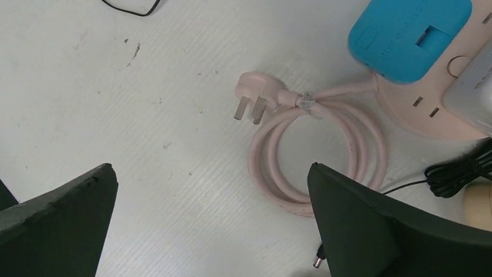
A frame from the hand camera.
Where along the depth axis is the likeliest plug at pixel [261, 91], counting from the camera (centimetres)? Answer: 25.7
What side-to-side motion aligns the claw with the likeliest plug at pixel [261, 91] (centimetres)? Answer: 3.7 right
